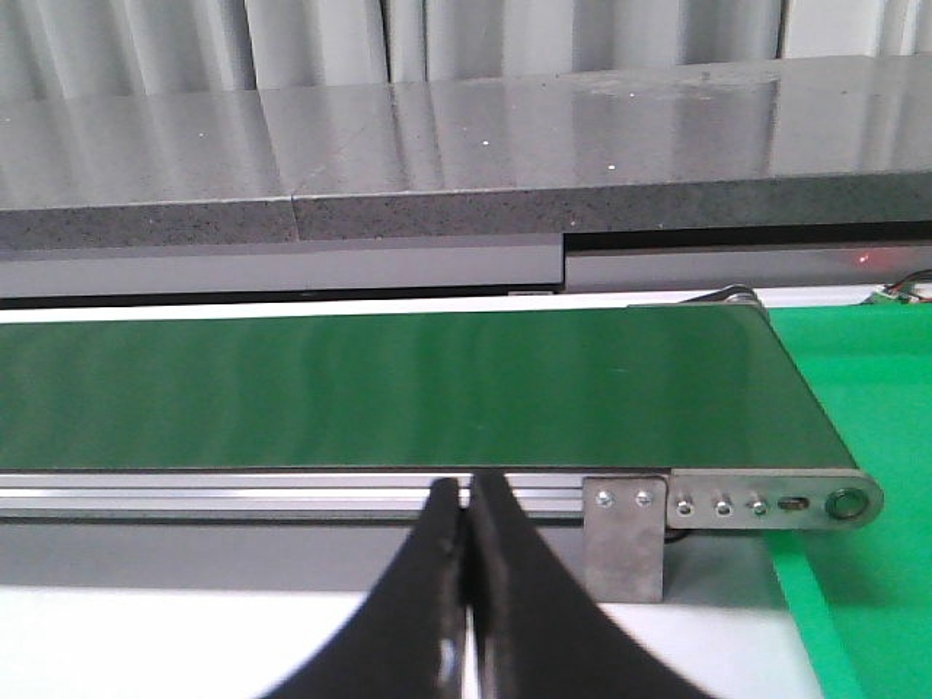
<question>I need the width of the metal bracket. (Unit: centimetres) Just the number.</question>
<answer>3.4</answer>
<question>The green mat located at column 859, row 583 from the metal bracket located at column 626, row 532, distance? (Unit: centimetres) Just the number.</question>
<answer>11.0</answer>
